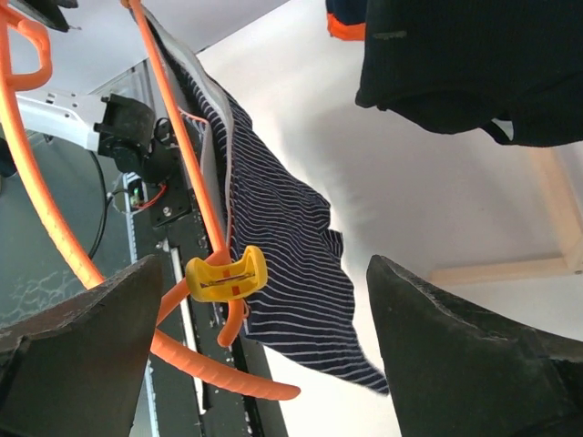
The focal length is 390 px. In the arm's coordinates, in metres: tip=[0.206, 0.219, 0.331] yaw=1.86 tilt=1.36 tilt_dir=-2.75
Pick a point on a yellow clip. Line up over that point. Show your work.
Yellow clip: at (219, 282)
Spot straight below the gripper: (264, 263)
Error right in the image ≈ -0.018 m
Error up in the image ≈ -0.006 m
Image right, in the arm's axes = (cos(yaw), sin(yaw)) = (cos(1.86), sin(1.86)) = (-0.285, 0.958)
Image up, in the arm's axes = (-sin(yaw), cos(yaw)) = (-0.958, -0.285)
Move = error right × image right + error up × image up = -0.018 × (-0.285, 0.958) + (-0.006) × (-0.958, -0.285) = (0.011, -0.016) m
Goal = tip + move = (0.206, 0.219) + (0.011, -0.016) = (0.217, 0.203) m
Length of the move = √(0.011² + (-0.016)²) = 0.019 m
Lined up before moving (within 0.02 m)? 0.019 < 0.02, so yes
